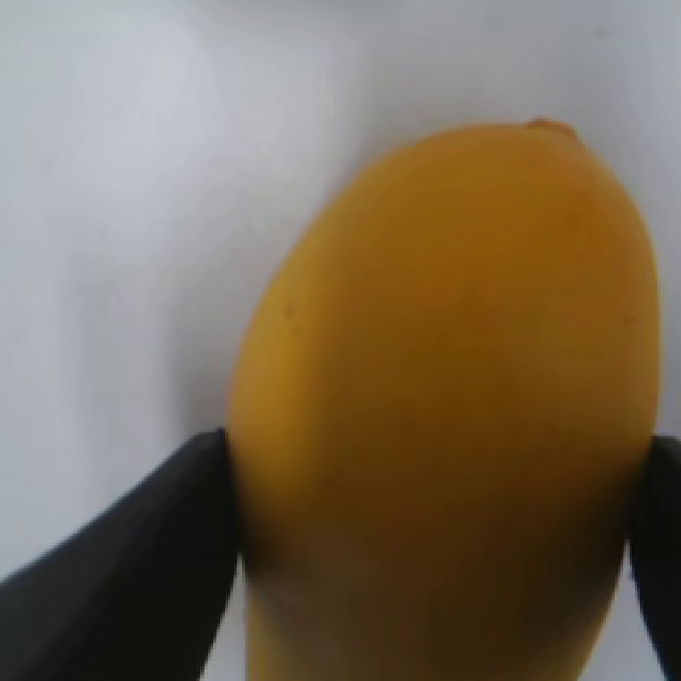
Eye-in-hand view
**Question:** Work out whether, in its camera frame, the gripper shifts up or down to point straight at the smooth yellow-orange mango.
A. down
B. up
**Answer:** B.

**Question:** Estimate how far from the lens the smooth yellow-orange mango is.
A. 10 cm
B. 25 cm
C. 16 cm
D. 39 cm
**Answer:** A.

